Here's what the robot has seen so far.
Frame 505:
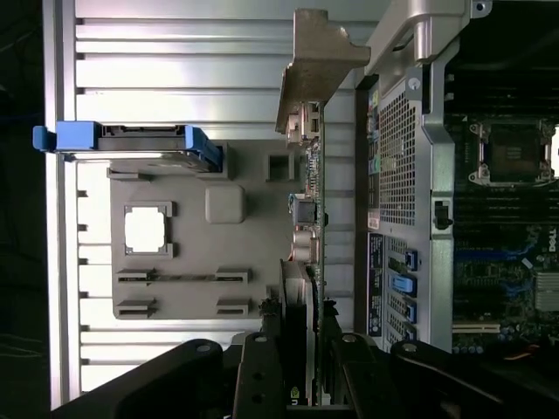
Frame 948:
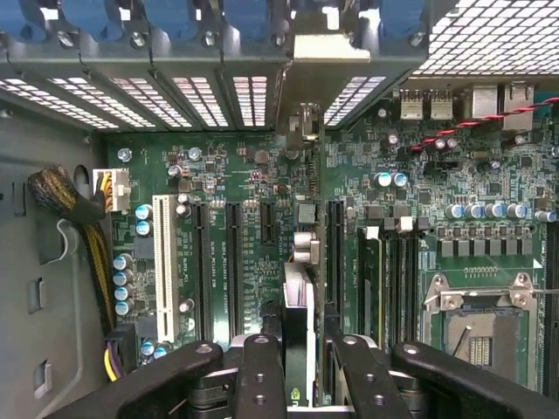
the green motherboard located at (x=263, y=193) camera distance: 21.0 centimetres.
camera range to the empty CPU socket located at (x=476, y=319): 21.8 centimetres.
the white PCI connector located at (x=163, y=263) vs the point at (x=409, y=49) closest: The point at (x=409, y=49).
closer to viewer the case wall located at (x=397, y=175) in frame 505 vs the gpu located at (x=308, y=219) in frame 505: The gpu.
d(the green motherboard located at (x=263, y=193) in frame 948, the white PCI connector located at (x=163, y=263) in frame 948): 7.1 centimetres.
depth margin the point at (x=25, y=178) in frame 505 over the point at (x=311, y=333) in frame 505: 114.7 centimetres.
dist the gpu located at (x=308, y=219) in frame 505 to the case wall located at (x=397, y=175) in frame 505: 17.9 centimetres.
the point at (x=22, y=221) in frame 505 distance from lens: 128.0 centimetres.
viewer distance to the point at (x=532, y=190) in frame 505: 38.7 centimetres.
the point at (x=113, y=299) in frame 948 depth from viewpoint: 20.5 centimetres.
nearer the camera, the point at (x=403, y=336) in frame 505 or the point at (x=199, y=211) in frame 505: The point at (x=403, y=336) in frame 505.
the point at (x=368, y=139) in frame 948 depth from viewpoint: 21.2 centimetres.
